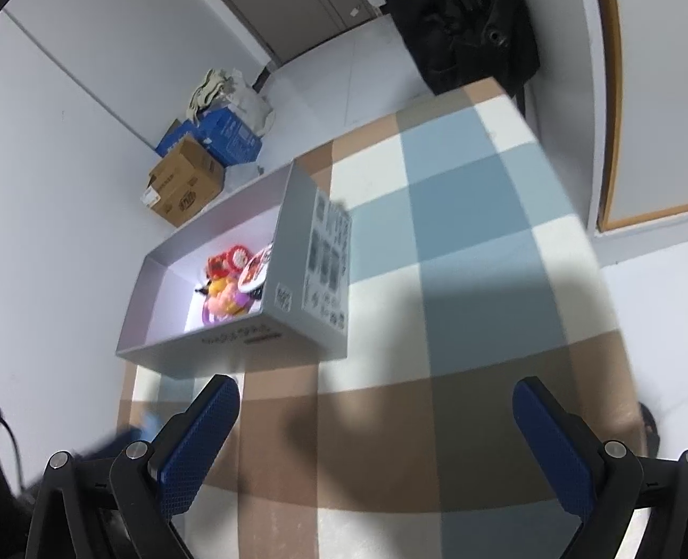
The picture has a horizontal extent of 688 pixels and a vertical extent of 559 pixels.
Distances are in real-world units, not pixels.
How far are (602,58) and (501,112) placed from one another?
5.34 inches

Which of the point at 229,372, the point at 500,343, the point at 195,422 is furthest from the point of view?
the point at 229,372

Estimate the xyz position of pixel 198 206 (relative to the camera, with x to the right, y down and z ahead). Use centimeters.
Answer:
(-53.8, -26.3, 110.0)

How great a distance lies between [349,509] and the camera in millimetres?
127

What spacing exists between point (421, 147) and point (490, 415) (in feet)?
0.589

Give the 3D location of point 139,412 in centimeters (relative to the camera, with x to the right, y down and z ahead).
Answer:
(-20.9, 13.0, 26.3)

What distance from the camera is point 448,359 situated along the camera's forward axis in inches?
5.43

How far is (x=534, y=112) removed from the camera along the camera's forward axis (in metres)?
0.439

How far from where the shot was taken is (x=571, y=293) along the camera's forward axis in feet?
0.386

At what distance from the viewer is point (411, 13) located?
286mm

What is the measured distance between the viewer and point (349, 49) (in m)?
1.575

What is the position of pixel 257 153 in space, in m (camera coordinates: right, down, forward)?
(-0.397, -0.559, 1.361)

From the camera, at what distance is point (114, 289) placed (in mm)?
928

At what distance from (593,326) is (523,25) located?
368mm

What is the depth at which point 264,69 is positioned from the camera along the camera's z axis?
2.075 meters

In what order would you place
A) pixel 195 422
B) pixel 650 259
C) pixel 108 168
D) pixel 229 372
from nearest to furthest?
pixel 195 422 < pixel 229 372 < pixel 650 259 < pixel 108 168

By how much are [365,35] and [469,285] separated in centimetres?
206.8

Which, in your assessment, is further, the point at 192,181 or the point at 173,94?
the point at 173,94

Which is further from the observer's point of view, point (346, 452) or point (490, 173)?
point (490, 173)

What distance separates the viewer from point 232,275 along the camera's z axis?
0.237 meters

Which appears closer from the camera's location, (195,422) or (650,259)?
(195,422)

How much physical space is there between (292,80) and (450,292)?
79.70 inches

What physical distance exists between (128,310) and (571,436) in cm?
28.9
